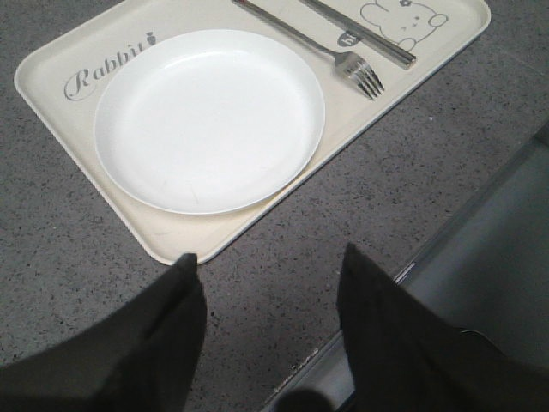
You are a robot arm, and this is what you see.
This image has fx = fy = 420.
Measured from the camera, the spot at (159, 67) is 375 millimeters away.
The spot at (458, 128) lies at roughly 343 millimeters from the camera.
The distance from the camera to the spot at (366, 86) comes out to 358 millimeters.
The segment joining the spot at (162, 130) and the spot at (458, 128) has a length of 242 millimeters.
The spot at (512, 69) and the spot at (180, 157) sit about 295 millimeters from each other.
